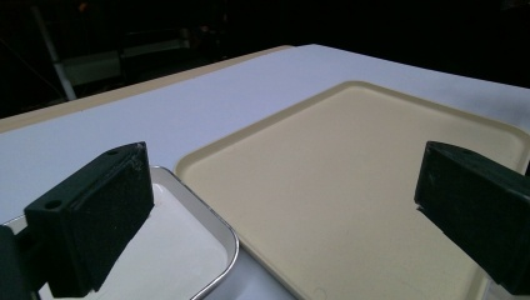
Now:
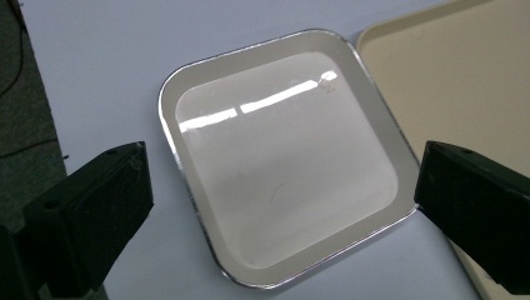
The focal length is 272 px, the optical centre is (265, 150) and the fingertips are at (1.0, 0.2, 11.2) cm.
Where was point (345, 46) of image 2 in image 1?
[167, 173]
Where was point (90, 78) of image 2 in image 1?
out of view
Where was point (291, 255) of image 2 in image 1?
out of view
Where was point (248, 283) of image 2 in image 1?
out of view
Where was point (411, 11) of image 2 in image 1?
[217, 139]
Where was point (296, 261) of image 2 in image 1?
out of view
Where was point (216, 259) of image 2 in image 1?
out of view
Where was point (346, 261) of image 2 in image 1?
out of view
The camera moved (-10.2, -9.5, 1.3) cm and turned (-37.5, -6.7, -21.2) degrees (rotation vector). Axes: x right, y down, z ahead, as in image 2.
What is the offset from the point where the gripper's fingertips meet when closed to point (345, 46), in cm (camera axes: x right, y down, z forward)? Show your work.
In image 1: (167, 173)
Lens distortion: small
Without the rotation = (167, 173) rotated by (37.5, 6.7, 21.2) degrees = (220, -59)
Shift in x = 220 - 345 = -125 px
Pixels from centre = 220 - 265 = -45 px
Depth = (focal length * move right - pixels from centre * move ahead) / shift = (272 * (-10.2) - (-45) * 1.3) / (-125) = (-2774.4 - (-58.5)) / (-125) = -2715.9 / (-125) = 21.7 cm
Right of the camera = (x - centre x) * depth / focal length = (345 - 265) * 21.7 / 272 = 6.4 cm
Down from the camera = (y - centre y) * depth / focal length = (46 - 150) * 21.7 / 272 = -8.3 cm
Offset = (right, down, depth) - fingertips = (6.4, -8.3, 21.7) - (1.0, 0.2, 11.2) = (5.4, -8.5, 10.5) cm
Would closing now pinch that exact spot? no
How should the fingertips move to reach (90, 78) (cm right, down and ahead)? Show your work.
In image 1: out of view, so can't triangulate
Depth: about 18.5 cm
Right of the camera = (x - centre x) * depth / focal length = (90 - 265) * 18.5 / 272 = -11.9 cm
Down from the camera = (y - centre y) * depth / focal length = (78 - 150) * 18.5 / 272 = -4.9 cm
Offset = (right, down, depth) - fingertips = (-11.9, -4.9, 18.5) - (1.0, 0.2, 11.2) = (-12.9, -5.1, 7.3) cm
Would closing now pinch that exact spot? no
